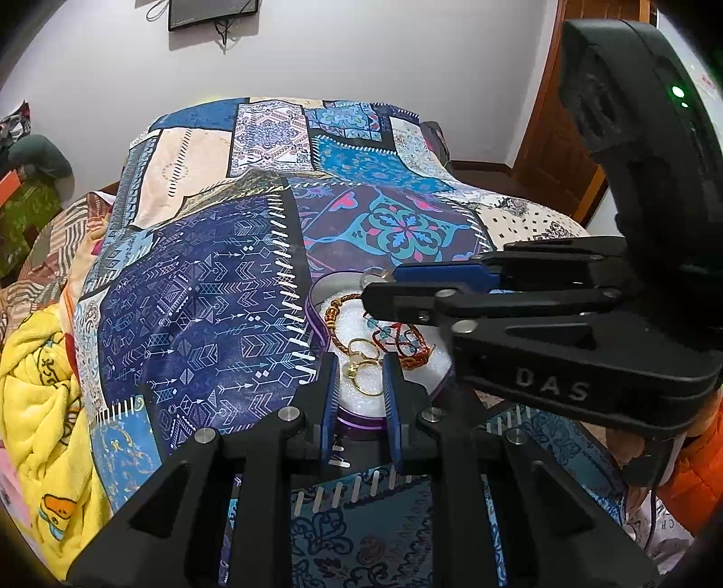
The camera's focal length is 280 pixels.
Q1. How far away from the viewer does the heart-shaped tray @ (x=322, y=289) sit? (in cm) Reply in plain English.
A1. The estimated depth of the heart-shaped tray @ (x=322, y=289) from the camera is 17.0 cm.

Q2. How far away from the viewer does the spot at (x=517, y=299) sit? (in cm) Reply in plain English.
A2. The estimated depth of the spot at (x=517, y=299) from the camera is 8.0 cm.

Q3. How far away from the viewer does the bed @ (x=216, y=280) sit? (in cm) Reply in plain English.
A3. The estimated depth of the bed @ (x=216, y=280) from the camera is 18.8 cm.

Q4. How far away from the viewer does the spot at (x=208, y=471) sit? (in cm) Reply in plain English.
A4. The estimated depth of the spot at (x=208, y=471) from the camera is 5.1 cm.

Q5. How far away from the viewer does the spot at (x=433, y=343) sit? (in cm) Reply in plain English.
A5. The estimated depth of the spot at (x=433, y=343) from the camera is 17.0 cm.

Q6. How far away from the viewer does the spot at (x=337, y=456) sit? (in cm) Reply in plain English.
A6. The estimated depth of the spot at (x=337, y=456) from the camera is 12.8 cm.

